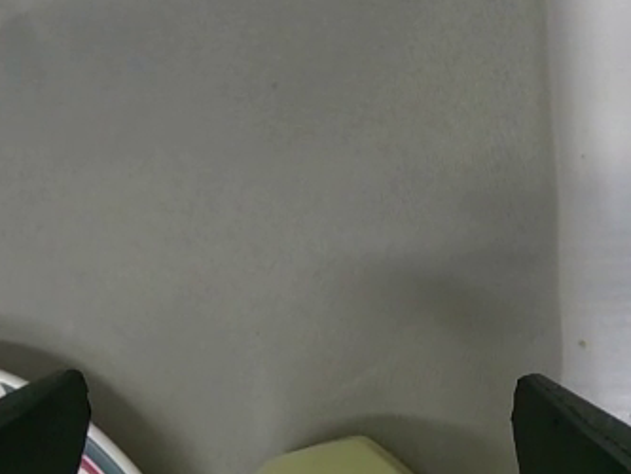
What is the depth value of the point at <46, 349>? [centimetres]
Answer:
27.7 centimetres.
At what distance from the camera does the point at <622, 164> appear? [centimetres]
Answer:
22.7 centimetres.
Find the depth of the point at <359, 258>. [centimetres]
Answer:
24.3 centimetres.
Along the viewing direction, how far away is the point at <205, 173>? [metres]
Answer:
0.251 metres.
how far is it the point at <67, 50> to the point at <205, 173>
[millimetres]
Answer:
62 millimetres.
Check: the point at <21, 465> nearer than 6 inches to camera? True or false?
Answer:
True.
